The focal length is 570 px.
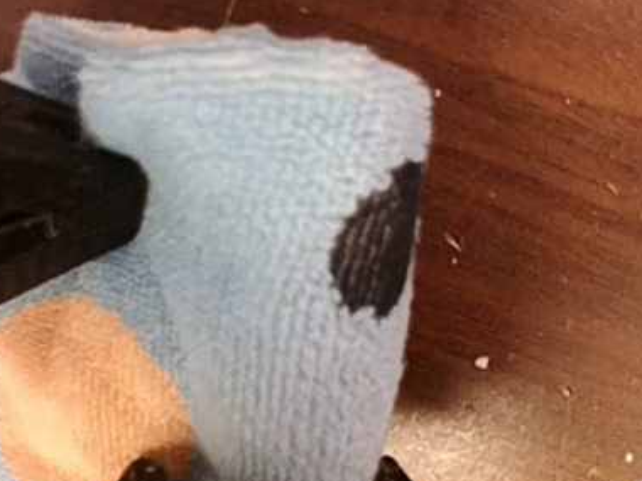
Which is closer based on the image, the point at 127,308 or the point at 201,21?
the point at 127,308

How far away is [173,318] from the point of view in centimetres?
8.4

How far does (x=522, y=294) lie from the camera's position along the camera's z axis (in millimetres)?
116

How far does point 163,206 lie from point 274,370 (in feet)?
0.091

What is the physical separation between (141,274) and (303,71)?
0.044 meters

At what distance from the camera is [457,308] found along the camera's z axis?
11.9 centimetres

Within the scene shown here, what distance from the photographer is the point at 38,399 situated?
0.306ft

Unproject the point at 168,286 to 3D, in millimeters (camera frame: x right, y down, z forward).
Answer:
(-22, 7, 83)

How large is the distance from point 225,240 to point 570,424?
0.097 m

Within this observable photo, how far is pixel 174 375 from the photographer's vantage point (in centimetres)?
8.6

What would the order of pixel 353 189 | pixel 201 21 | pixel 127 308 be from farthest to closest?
pixel 201 21 → pixel 127 308 → pixel 353 189

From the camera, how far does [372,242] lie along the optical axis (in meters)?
0.066

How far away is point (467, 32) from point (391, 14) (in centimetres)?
1.6

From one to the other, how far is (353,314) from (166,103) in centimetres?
3.5

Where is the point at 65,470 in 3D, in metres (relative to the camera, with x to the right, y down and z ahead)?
(-0.046, 0.044, 0.094)

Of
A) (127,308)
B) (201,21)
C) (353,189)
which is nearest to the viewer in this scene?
(353,189)

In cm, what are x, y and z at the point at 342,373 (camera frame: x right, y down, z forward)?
(0.3, 1.6, 7.0)

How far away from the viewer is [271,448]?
7.4cm

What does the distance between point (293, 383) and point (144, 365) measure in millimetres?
31

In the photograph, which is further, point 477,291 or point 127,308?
point 477,291

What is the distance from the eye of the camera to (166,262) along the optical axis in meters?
0.082

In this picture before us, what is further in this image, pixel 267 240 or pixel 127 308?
pixel 127 308

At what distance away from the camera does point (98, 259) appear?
8.9cm
